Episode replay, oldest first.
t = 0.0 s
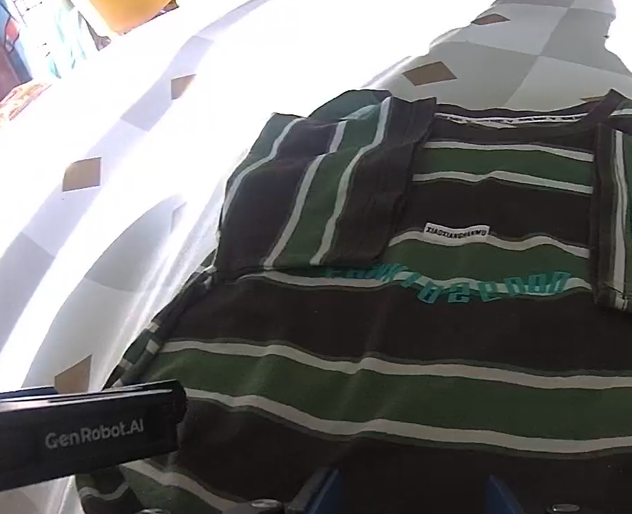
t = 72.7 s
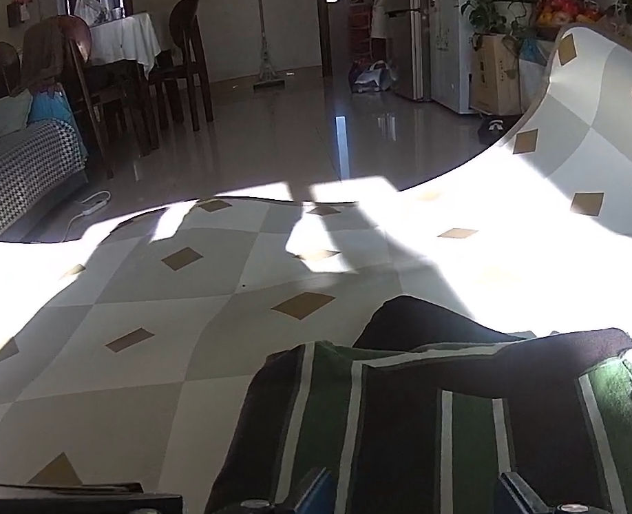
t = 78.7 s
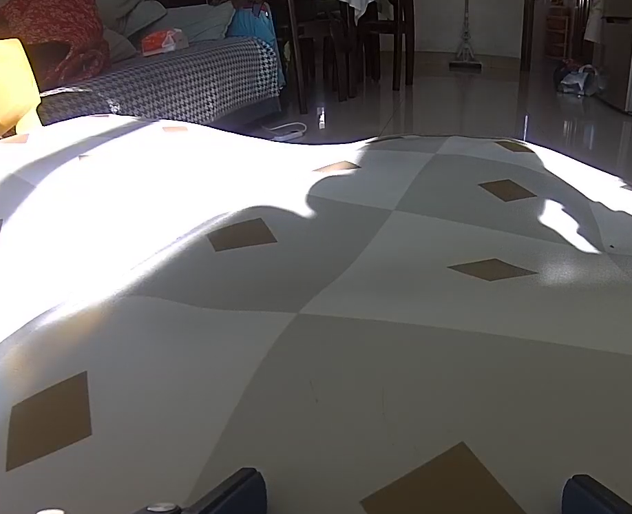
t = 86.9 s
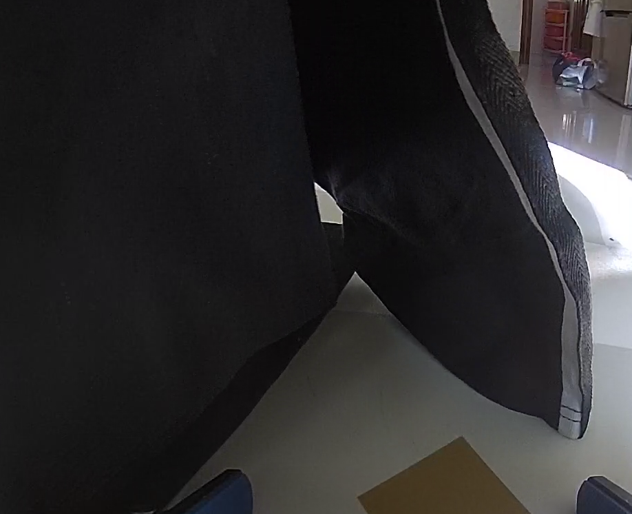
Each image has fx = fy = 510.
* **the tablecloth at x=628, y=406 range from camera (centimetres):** 16.0
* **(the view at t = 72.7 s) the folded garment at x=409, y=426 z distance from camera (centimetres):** 24.0
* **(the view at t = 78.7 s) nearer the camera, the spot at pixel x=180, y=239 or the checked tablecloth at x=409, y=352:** checked tablecloth at x=409, y=352
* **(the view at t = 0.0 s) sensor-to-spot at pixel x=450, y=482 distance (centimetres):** 18.1
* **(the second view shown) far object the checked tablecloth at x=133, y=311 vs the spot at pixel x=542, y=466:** checked tablecloth at x=133, y=311
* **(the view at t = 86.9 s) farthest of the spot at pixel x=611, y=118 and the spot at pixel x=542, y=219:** spot at pixel x=611, y=118
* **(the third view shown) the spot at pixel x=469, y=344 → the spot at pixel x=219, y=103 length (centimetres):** 156.8
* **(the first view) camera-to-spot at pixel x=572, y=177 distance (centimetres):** 28.7
